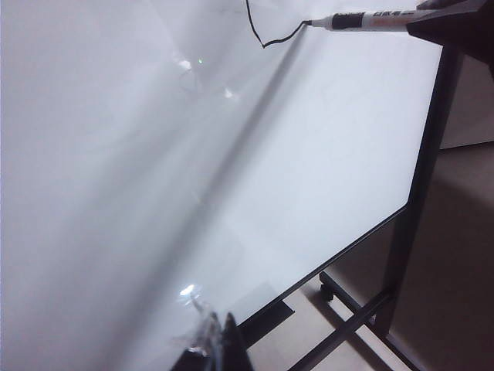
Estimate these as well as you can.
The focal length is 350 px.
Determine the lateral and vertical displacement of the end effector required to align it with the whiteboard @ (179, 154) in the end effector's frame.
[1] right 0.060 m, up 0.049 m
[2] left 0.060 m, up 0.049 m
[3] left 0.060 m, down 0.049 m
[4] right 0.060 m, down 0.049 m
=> 3
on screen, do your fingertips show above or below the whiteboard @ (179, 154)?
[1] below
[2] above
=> 1
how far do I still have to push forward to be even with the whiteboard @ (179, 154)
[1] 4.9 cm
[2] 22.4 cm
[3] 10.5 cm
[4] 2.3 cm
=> 2
